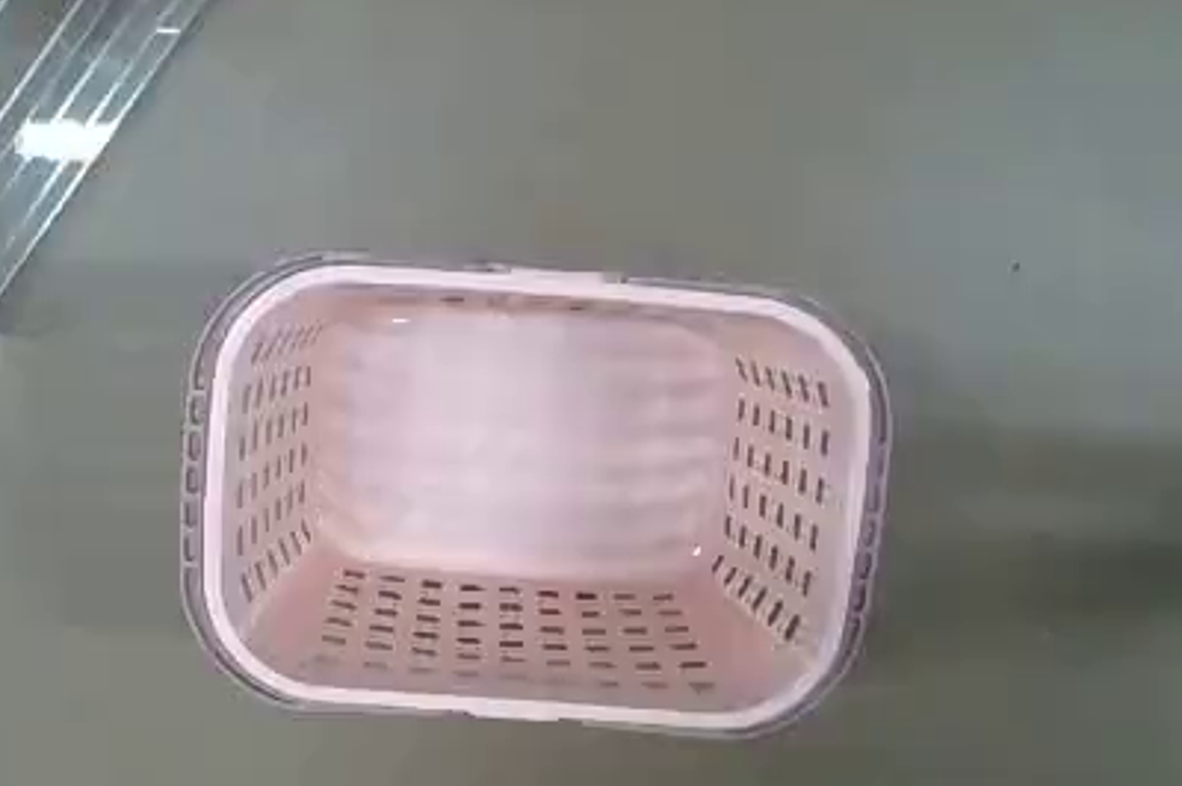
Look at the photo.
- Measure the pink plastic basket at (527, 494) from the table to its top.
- 17.7cm
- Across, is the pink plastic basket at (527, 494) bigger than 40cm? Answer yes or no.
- no
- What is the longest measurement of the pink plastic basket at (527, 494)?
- 29.7cm
